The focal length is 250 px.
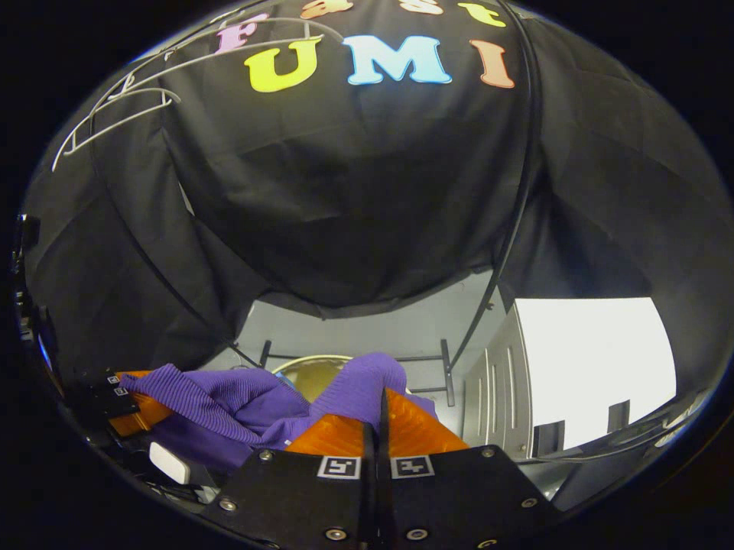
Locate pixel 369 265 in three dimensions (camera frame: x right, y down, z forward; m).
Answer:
(0.013, -0.052, 1.170)

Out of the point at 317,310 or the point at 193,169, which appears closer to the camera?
the point at 193,169

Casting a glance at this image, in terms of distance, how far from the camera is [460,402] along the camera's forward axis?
777 mm

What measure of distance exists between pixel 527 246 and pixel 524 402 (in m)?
1.022

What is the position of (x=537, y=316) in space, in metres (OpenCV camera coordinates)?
(0.352, 0.096, 0.411)

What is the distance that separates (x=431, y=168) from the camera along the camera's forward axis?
0.824 meters

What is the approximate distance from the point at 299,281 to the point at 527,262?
1.209 metres

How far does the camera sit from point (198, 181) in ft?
2.495

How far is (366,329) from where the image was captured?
3.943 feet

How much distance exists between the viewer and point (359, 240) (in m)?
1.050

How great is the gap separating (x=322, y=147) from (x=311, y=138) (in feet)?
0.186

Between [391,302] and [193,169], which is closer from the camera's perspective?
[193,169]

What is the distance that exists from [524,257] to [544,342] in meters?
0.915

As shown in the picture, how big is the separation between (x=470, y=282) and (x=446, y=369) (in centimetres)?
60.5

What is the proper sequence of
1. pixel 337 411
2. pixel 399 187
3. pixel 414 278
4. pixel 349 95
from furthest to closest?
1. pixel 414 278
2. pixel 399 187
3. pixel 349 95
4. pixel 337 411

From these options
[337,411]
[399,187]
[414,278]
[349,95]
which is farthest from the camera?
[414,278]

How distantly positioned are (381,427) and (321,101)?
3.060ft

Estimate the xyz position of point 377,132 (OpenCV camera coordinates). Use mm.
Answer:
(31, -565, 723)

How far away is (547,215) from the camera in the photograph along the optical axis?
879 mm

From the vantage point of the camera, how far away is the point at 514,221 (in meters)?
0.351

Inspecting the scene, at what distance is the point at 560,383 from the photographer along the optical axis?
0.286m

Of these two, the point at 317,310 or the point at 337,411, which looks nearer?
the point at 337,411

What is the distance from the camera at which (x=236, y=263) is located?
3.659 feet
